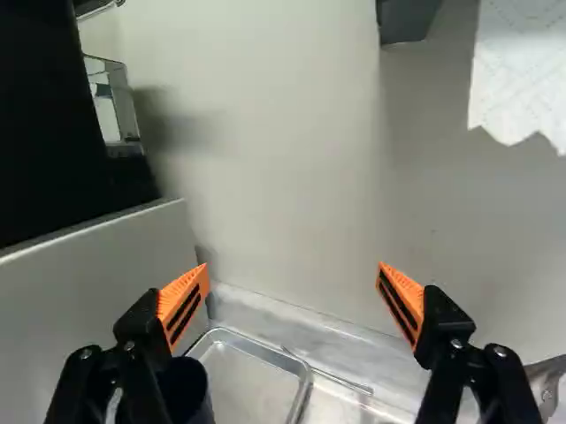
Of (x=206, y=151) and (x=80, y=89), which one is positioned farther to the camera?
(x=206, y=151)

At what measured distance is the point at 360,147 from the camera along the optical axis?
0.289m

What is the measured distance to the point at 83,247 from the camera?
236mm

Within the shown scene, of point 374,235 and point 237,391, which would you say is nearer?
point 374,235

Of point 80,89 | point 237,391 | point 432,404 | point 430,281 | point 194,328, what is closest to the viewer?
point 432,404

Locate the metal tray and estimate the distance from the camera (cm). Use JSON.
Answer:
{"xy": [253, 376], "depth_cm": 39.5}

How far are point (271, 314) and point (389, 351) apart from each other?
0.221m

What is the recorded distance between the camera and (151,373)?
0.092 meters

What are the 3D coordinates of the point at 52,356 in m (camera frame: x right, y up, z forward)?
(-0.262, -0.151, 0.220)

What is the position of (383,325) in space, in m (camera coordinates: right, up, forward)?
(0.162, -0.186, 0.367)

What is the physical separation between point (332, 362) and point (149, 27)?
685 mm

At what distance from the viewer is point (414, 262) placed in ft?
1.022

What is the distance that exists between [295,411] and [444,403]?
337 mm

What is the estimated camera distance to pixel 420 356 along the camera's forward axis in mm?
117

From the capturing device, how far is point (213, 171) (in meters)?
0.400

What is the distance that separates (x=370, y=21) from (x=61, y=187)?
1.313 ft

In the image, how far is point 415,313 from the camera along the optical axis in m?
0.122

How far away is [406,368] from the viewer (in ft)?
1.142
